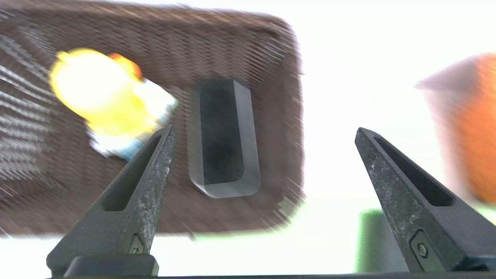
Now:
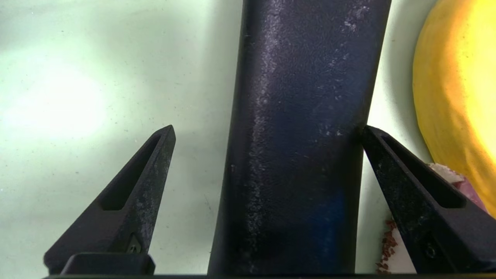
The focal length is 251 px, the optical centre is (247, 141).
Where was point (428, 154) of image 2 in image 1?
out of view
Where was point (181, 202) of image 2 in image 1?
out of view
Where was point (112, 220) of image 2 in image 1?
on the gripper
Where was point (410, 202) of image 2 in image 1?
on the gripper
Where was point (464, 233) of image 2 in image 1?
on the gripper
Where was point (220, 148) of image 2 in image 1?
out of view
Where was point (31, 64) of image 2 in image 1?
[254, 241]
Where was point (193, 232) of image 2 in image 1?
out of view
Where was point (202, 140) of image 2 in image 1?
out of view
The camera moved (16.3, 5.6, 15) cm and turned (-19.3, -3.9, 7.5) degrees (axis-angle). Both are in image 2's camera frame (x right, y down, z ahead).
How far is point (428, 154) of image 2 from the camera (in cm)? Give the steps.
In image 1: out of view, so can't triangulate
Depth ≈ 14.0 cm
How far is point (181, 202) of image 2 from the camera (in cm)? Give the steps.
In image 1: out of view, so can't triangulate
Depth ≈ 14.6 cm
